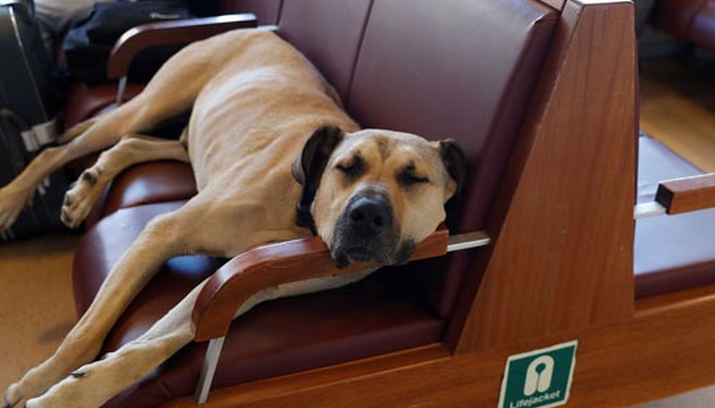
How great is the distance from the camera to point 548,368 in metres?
1.64

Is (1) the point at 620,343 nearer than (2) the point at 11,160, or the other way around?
(1) the point at 620,343

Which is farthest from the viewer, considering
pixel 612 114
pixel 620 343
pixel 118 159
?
pixel 118 159

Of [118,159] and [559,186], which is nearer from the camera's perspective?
[559,186]

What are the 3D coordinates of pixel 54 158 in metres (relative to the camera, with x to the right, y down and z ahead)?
(-0.94, -0.14, 2.35)

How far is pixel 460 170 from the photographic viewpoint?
1454 millimetres

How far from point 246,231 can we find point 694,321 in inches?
40.5

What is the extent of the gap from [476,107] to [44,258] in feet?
5.99

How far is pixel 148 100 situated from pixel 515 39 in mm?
1360

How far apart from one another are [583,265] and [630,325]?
0.22 meters

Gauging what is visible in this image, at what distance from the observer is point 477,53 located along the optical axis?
4.82 ft

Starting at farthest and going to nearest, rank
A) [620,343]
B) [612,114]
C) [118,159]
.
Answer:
[118,159], [620,343], [612,114]

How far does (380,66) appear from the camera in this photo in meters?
1.85

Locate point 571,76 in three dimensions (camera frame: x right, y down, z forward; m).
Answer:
(0.38, -0.23, 1.35)

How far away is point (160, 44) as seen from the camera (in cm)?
260

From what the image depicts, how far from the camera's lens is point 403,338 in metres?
1.53

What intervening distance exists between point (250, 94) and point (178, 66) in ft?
1.49

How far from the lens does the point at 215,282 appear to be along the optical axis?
52.5 inches

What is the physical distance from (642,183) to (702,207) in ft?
1.87

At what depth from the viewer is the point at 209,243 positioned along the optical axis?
1674 millimetres

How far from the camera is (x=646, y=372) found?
175cm

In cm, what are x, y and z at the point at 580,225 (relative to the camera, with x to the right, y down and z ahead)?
(44, 4, 150)

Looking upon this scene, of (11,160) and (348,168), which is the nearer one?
(348,168)
